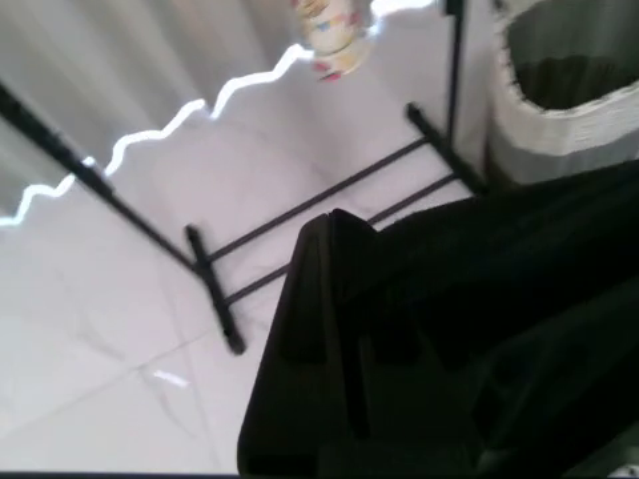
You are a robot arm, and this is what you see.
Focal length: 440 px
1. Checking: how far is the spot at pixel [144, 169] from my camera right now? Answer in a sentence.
Its depth is about 4.4 feet.
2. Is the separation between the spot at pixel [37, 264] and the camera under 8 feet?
Yes.
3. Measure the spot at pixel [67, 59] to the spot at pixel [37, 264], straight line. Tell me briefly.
Around 2.0 feet, point to point.
